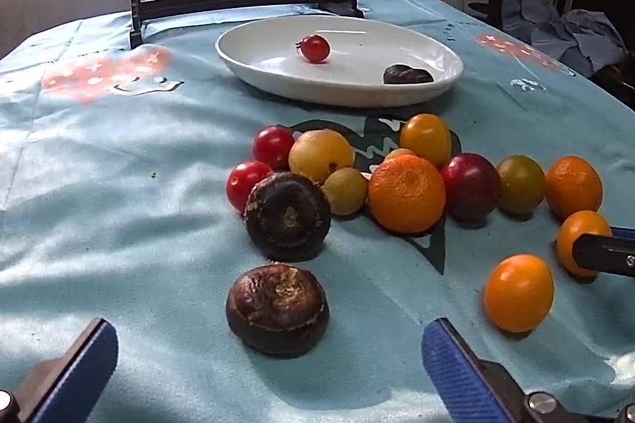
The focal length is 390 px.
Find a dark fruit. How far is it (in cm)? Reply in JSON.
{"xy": [276, 305], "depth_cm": 15.3}
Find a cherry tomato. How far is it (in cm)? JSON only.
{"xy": [248, 173], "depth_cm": 21.4}
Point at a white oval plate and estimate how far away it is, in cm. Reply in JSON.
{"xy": [262, 56], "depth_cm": 41.1}
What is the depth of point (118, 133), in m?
0.296
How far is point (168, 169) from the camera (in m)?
0.261
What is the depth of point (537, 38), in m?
0.912
